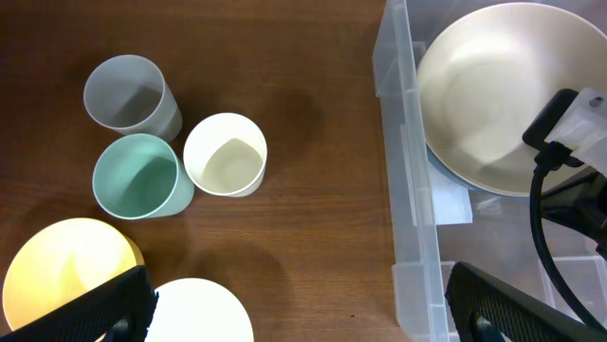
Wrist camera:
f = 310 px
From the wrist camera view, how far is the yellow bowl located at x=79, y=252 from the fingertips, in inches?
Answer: 13.4 in.
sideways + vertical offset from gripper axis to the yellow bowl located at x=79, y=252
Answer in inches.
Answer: 9.6 in to the left / 5.9 in down.
